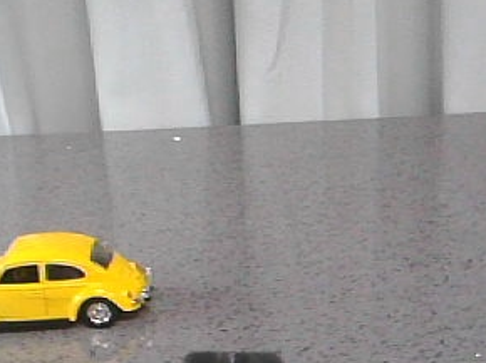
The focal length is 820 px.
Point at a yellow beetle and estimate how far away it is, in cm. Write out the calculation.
Position in the image: (52, 275)
Edge pixels: (33, 233), (39, 318)
Apparent span = sqrt((39 - 33)^2 + (318 - 233)^2) = 85 px
Physical span ≈ 4.4 cm
Distance = focal length * physical span / apparent span = 820 * 4.4 / 85 = 42.4 cm
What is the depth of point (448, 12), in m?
0.711
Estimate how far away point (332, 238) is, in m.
0.497
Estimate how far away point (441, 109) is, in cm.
75.3
